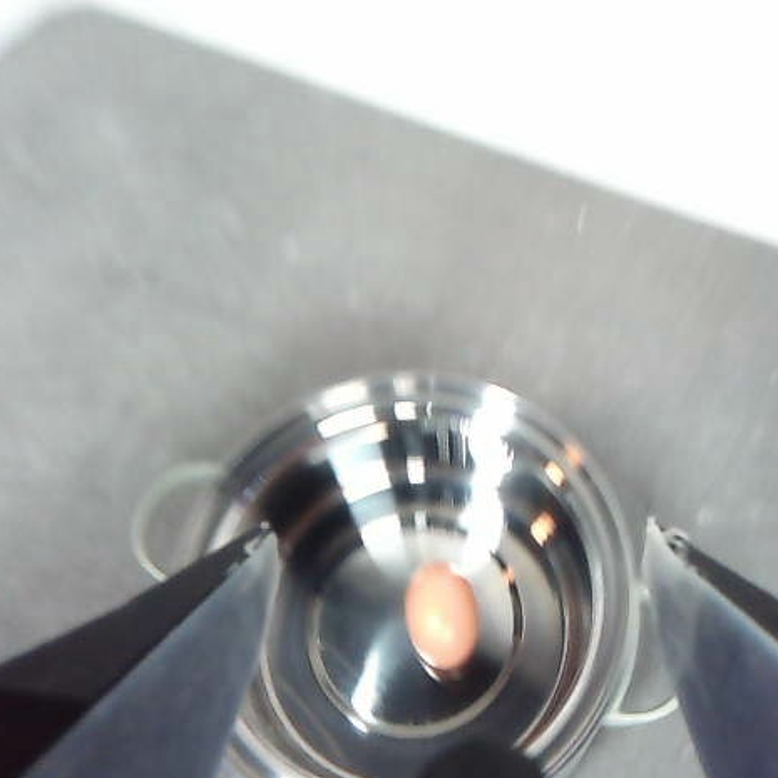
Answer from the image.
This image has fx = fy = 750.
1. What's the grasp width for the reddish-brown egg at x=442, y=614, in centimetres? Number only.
4.4
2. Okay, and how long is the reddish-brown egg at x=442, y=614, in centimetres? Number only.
6.6
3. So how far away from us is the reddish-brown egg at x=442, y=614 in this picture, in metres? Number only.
0.437
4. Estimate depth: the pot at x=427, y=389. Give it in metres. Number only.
0.430
